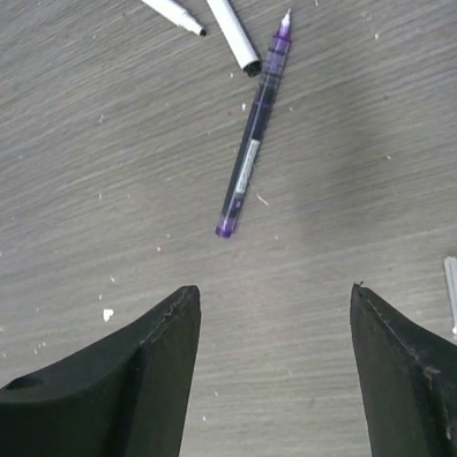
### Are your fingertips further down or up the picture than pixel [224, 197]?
down

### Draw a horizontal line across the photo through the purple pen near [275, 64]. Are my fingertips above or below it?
below

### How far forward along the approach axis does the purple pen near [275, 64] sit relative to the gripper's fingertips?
~12.8 centimeters

